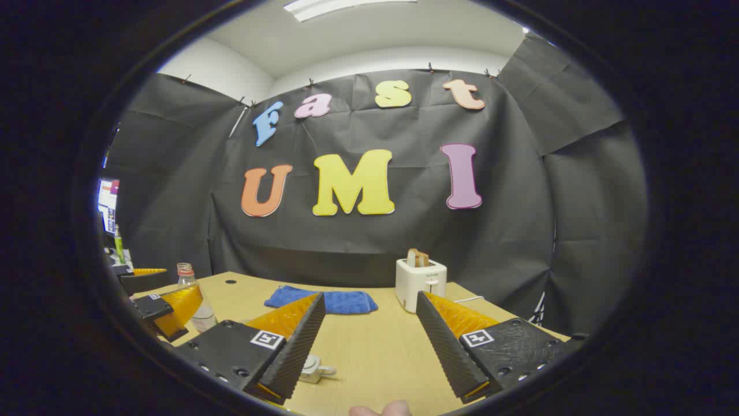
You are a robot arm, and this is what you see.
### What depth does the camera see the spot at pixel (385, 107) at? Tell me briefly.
Maybe 31.6 inches.

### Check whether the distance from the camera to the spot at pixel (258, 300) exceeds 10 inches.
Yep

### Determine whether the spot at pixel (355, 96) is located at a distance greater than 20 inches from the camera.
Yep

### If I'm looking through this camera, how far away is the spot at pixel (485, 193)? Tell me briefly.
The depth is 24.3 inches.

